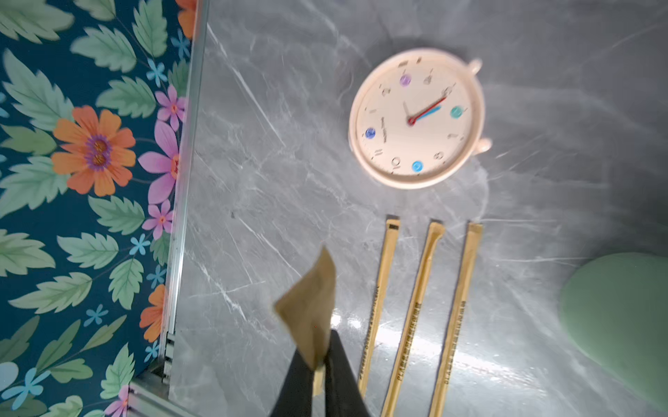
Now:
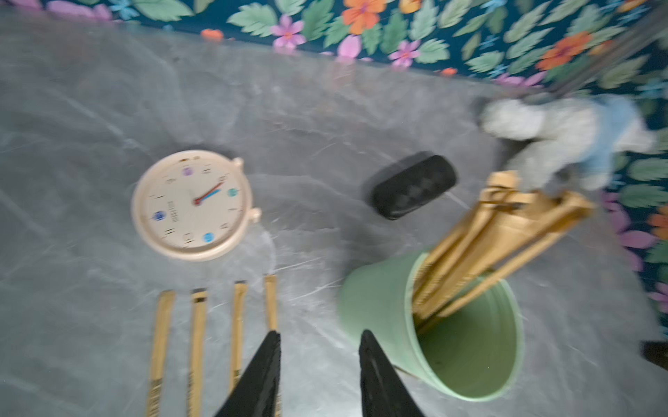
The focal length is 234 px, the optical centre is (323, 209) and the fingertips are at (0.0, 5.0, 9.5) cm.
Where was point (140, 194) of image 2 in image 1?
[356, 106]
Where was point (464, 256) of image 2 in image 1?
out of view
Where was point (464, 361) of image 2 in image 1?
out of view
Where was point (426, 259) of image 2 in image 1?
out of view
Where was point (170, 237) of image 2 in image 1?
[378, 159]
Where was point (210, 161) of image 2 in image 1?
[435, 65]
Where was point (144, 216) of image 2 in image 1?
[357, 131]
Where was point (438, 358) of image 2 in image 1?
out of view
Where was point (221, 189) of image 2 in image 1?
[443, 107]
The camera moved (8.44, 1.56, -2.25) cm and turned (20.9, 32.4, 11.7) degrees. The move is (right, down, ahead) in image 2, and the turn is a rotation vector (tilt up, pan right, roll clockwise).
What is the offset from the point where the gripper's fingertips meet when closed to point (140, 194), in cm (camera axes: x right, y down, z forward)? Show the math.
Same point in image 1: (356, 106)
Lens distortion: small
Without the rotation = (356, 106) rotated by (-20.9, -32.4, -11.7) degrees = (206, 203)
Disparity in x = 206 - 140 = 66 px
Pixels from centre = 206 - 323 = -117 px
Depth = (focal length * move right - pixels from centre * move ahead) / disparity = (234 * 8.44 - (-117) * (-2.25)) / 66 = (1974.96 - 263.25) / 66 = 1711.71 / 66 = 25.9 cm
Right of the camera = (x - centre x) * depth / focal length = (140 - 323) * 25.9 / 234 = -20.3 cm
Down from the camera = (y - centre y) * depth / focal length = (194 - 209) * 25.9 / 234 = -1.7 cm
Offset = (right, down, depth) - fingertips = (-20.3, -1.7, 25.9) - (0.0, 5.0, 9.5) = (-20.3, -6.7, 16.4) cm
If I closed now, would that point be between the fingertips? no
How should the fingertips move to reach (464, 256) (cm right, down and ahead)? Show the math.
Same point in image 1: out of view, so can't triangulate
Estimated depth ≈ 17.3 cm
Right of the camera ≈ 10.5 cm
Down from the camera ≈ 3.2 cm
Offset = (right, down, depth) - fingertips = (10.5, 3.2, 17.3) - (0.0, 5.0, 9.5) = (10.5, -1.8, 7.8) cm
If I closed now, would that point be between the fingertips? no
